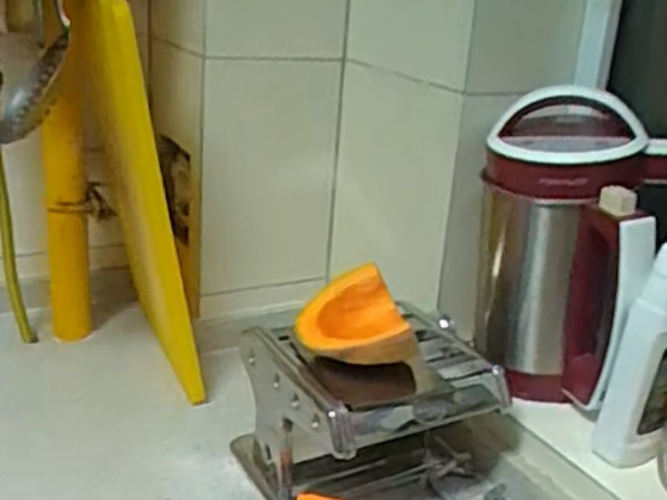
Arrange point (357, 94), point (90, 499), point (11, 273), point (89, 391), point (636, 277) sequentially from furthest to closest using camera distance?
point (11, 273), point (357, 94), point (89, 391), point (90, 499), point (636, 277)

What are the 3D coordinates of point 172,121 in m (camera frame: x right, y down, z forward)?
(-0.226, -0.180, 1.123)

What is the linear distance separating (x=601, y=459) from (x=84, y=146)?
830mm

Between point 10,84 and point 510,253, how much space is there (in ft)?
2.155

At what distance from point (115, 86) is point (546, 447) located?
640mm

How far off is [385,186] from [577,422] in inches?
20.68

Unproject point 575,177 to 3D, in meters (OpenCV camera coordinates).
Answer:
(0.218, -0.065, 0.713)

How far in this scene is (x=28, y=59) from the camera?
926 mm

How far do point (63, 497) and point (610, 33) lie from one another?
2.451 feet

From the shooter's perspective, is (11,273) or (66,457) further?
(11,273)

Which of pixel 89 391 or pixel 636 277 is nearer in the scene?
pixel 636 277

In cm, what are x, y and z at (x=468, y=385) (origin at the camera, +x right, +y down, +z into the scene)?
(12.6, 12.6, 74.0)

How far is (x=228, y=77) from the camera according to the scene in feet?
3.352

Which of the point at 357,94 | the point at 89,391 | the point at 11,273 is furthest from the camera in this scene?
the point at 11,273

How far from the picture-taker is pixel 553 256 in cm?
80.2

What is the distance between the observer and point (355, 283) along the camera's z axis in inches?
30.75

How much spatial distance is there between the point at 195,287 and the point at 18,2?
1.403 feet

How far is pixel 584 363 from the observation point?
79.1 centimetres

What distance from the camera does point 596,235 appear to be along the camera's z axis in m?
0.752

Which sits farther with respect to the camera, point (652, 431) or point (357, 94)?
point (357, 94)

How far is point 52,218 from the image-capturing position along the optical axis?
104.7 centimetres

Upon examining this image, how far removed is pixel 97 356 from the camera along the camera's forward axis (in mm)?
1006

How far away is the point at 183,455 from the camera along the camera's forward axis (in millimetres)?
851
